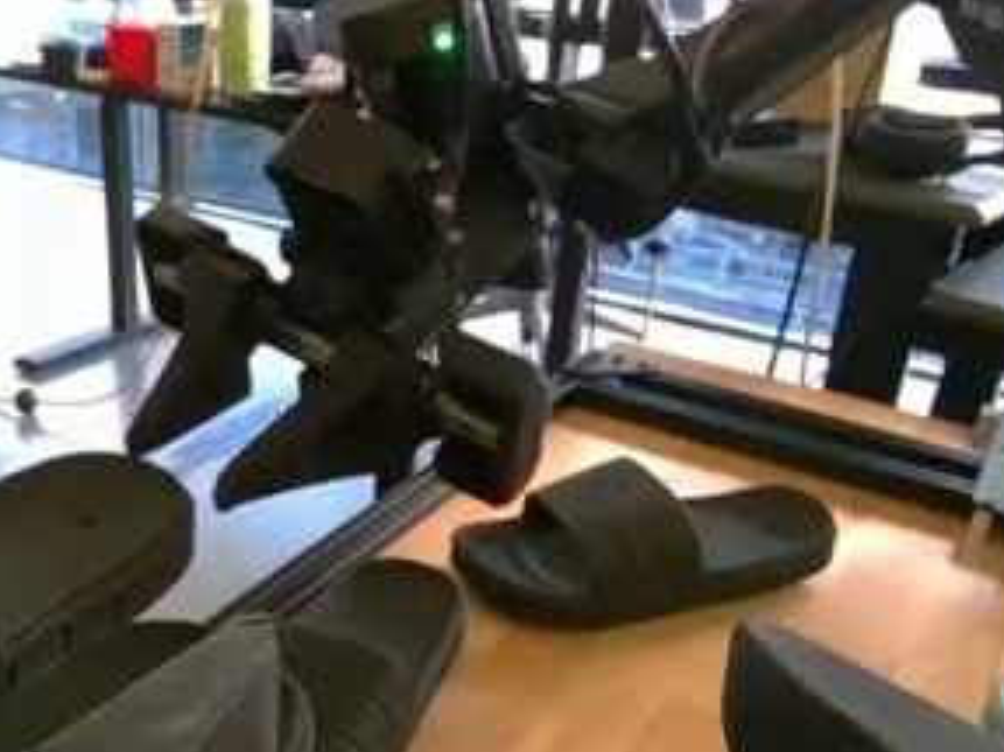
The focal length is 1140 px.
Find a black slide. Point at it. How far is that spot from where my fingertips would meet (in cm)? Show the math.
Where the fingertips would meet: at (500, 667), depth ≈ 11.0 cm
Black slide: at (613, 557), depth ≈ 60.8 cm
Forward = object depth − fingertip depth = 60.8 − 11.0 = 49.8 cm
Right of the fingertips ≈ 10.7 cm
Down from the fingertips ≈ 2.8 cm
Distance = √(forward² + right² + down²) = √(49.8² + 10.7² + 2.8²) = 51.0 cm
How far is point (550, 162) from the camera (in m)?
0.490
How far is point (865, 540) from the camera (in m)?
0.730
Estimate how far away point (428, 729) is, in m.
0.533
